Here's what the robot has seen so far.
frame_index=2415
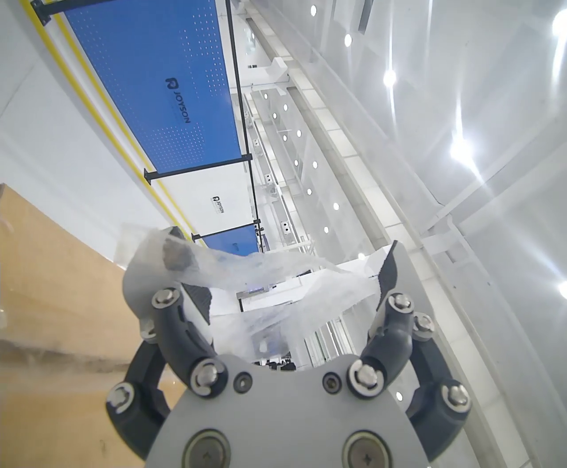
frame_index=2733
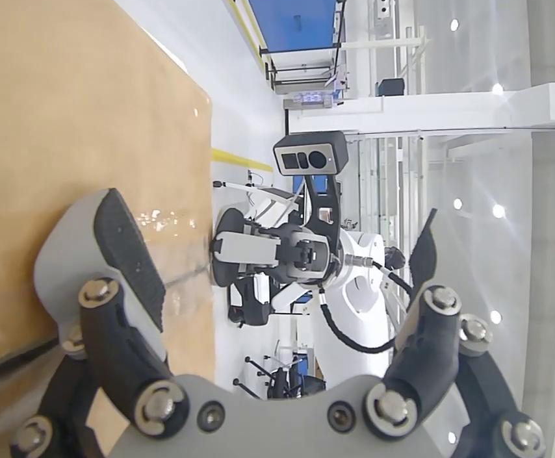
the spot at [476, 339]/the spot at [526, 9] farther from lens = the spot at [526, 9]
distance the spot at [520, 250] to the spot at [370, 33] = 4.43 meters
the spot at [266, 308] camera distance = 2.86 meters
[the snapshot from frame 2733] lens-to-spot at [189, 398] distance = 0.07 meters
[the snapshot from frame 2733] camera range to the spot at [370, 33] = 5.26 meters
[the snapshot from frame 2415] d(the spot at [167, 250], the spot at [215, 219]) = 3.30 meters
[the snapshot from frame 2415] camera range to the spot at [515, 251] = 3.46 meters
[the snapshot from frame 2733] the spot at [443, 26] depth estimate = 5.14 meters
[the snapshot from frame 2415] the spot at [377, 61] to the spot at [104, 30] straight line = 5.92 meters
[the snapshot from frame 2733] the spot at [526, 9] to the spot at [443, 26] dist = 1.46 meters
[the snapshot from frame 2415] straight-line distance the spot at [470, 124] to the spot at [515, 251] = 2.46 meters
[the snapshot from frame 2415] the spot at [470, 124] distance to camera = 3.73 meters
